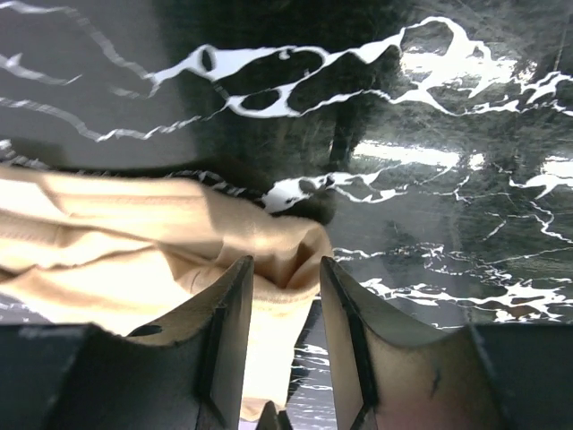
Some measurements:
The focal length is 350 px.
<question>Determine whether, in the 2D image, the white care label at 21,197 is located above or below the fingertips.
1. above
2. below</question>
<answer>1. above</answer>
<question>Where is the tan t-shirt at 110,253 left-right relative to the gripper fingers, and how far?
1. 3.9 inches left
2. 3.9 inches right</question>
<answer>1. 3.9 inches left</answer>
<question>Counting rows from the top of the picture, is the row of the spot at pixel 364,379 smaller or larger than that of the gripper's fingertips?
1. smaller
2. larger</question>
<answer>2. larger</answer>
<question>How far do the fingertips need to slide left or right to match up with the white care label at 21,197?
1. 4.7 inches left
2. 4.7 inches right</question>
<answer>1. 4.7 inches left</answer>
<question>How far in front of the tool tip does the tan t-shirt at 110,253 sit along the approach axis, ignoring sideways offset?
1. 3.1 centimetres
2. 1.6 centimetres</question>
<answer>1. 3.1 centimetres</answer>
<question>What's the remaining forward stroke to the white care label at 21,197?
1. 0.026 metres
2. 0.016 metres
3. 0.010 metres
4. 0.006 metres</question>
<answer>1. 0.026 metres</answer>
